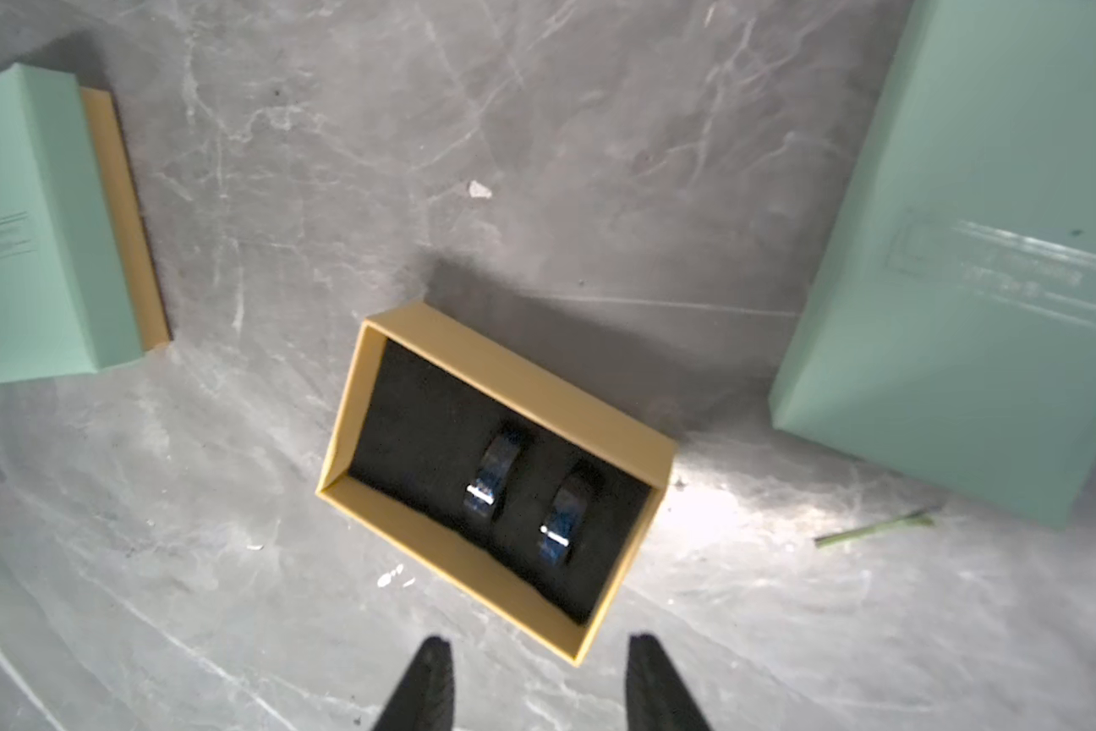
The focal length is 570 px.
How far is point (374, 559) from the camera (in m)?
0.178
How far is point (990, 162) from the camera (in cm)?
9.7
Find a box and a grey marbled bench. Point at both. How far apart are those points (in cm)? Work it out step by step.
Box: at (543, 388), depth ≈ 13.7 cm
Grey marbled bench: at (565, 68), depth ≈ 13.0 cm
Offset in the image plane ≈ 6.8 cm
Depth offset = 13.7 − 13.0 = 0.7 cm
Distance = √(offset in the image plane² + depth offset²) = √(6.8² + 0.7²) = 6.8 cm
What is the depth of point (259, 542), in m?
0.194
